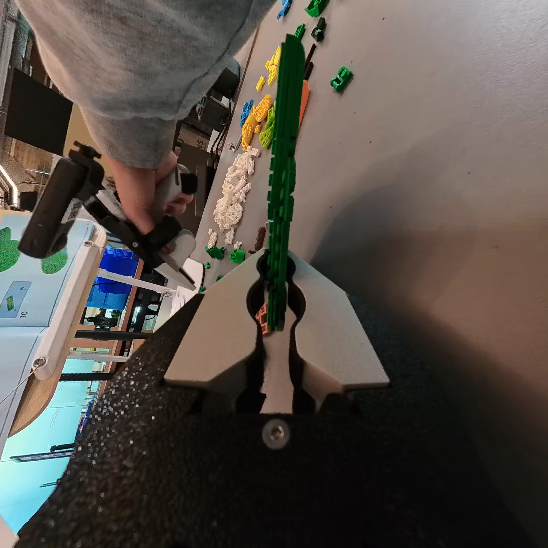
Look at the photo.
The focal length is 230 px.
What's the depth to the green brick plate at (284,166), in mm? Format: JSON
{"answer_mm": 110}
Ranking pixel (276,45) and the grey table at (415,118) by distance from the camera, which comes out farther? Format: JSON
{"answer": "pixel (276,45)"}
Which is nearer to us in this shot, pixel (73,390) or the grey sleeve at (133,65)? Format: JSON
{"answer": "grey sleeve at (133,65)"}
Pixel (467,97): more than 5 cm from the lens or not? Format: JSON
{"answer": true}
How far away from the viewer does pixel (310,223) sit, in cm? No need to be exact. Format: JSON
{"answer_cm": 17}
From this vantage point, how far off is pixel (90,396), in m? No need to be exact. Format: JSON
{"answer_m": 3.88}
